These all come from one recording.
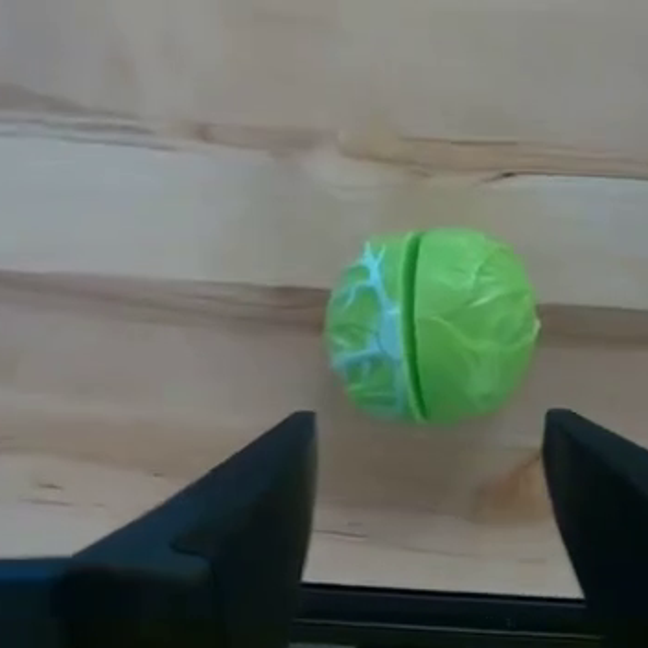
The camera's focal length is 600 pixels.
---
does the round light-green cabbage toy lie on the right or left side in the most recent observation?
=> Right.
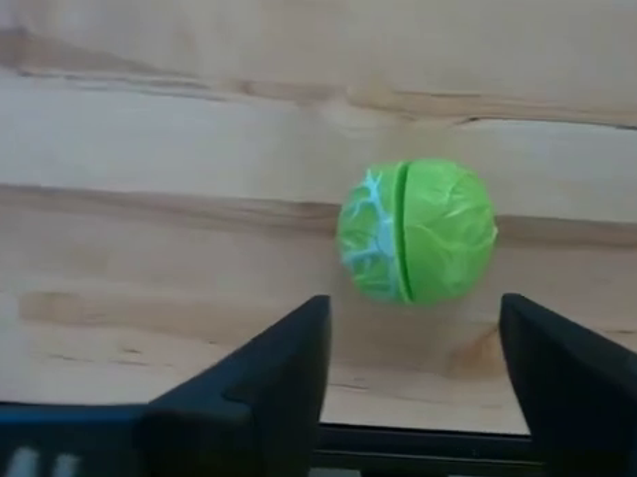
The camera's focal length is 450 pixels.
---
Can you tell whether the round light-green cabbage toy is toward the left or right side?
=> Right.
